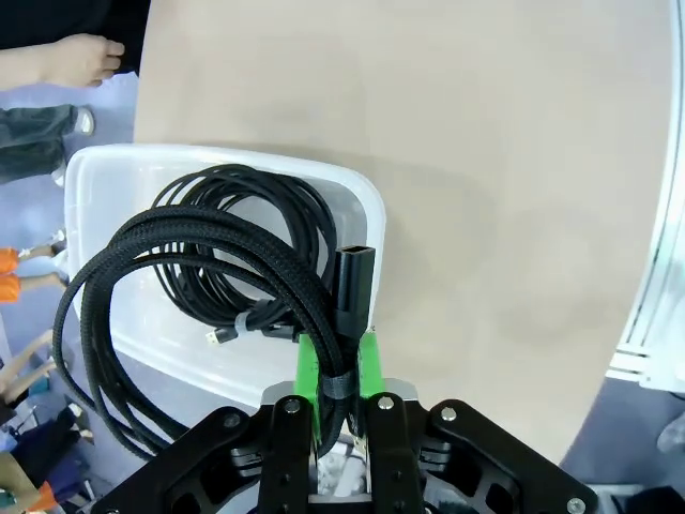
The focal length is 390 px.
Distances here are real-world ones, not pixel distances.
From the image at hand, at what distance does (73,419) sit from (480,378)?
321.4 cm

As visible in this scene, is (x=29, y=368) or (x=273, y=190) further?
(x=29, y=368)

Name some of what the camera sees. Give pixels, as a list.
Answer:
- thinner coiled cable (253, 209)
- bin (364, 209)

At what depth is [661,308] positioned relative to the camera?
437 millimetres

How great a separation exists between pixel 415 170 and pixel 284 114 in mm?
144

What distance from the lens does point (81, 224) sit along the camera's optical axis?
0.355 metres

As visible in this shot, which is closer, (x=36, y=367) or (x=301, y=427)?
(x=301, y=427)

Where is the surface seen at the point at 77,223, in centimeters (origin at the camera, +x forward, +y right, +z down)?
(35.2, -28.7, -4.4)

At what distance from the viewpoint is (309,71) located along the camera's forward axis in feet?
1.147

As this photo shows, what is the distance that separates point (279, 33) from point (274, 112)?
0.086 meters

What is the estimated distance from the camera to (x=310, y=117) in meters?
0.362

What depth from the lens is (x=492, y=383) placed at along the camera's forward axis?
382mm

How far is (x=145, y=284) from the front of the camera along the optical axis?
45.6 centimetres

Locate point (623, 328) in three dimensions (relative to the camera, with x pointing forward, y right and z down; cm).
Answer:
(32.6, 29.5, 6.7)

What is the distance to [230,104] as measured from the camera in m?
0.381

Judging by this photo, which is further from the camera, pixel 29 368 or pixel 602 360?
pixel 29 368

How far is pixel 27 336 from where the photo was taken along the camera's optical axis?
2274mm

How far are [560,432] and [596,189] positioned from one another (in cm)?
27.7
